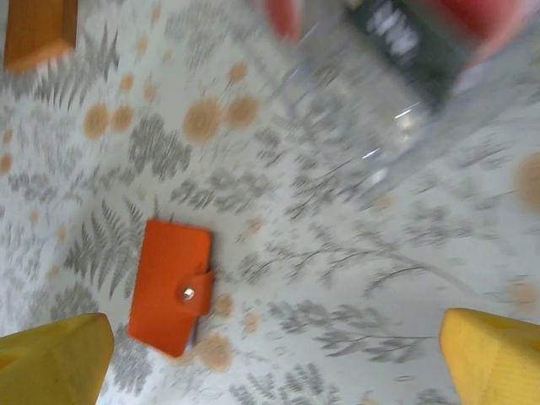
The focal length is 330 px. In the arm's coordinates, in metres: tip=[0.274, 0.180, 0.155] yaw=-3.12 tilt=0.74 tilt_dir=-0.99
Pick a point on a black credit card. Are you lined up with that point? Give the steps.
Black credit card: pixel (428, 46)
Where the gripper would land if lowered vertically: (368, 286)
Offset right in the image ≈ 0.048 m
Offset up in the image ≈ 0.111 m
Image right, in the arm's axes = (cos(yaw), sin(yaw)) = (cos(-3.12), sin(-3.12)) = (-1.000, -0.022)
Image up, in the arm's axes = (-sin(yaw), cos(yaw)) = (0.022, -1.000)
Move = offset right · image right + offset up · image up = 0.048 · (-1.000, -0.022) + 0.111 · (0.022, -1.000) = (-0.046, -0.112) m
Goal = tip + move = (0.274, 0.180) + (-0.046, -0.112) = (0.228, 0.068) m
Distance to move = √((-0.046)² + (-0.112)²) = 0.121 m
Lined up (within 0.02 m)? 0.121 ≥ 0.02, so no
